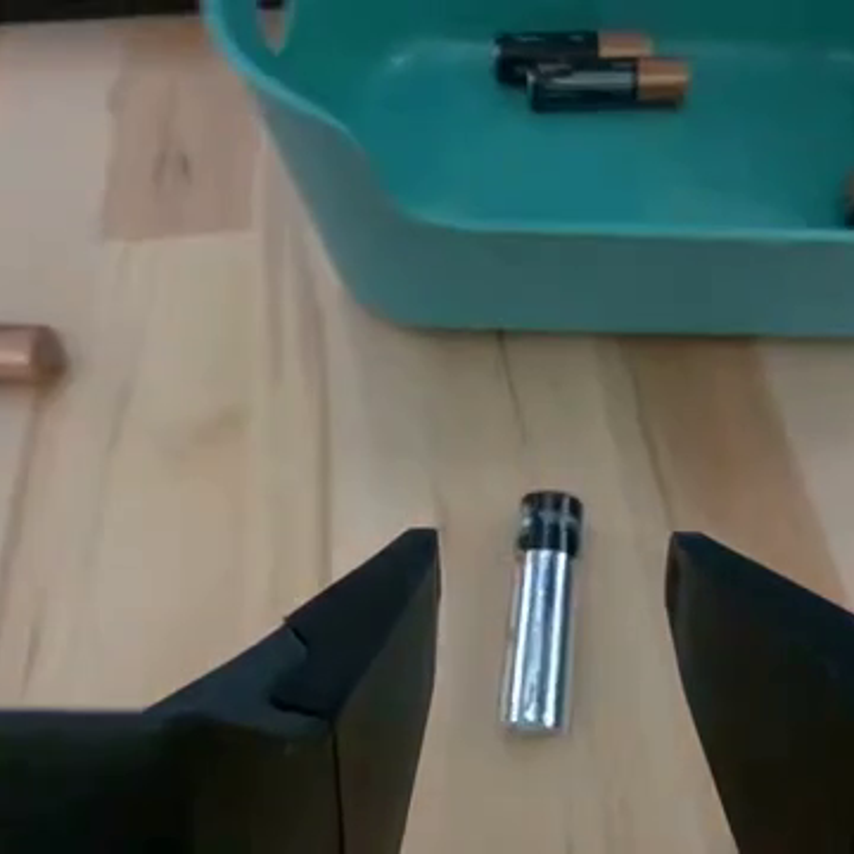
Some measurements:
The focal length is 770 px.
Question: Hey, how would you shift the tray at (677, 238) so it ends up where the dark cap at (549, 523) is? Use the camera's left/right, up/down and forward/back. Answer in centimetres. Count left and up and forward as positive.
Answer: [2.5, -5.9, 1.3]

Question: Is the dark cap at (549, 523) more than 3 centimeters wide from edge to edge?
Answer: nope

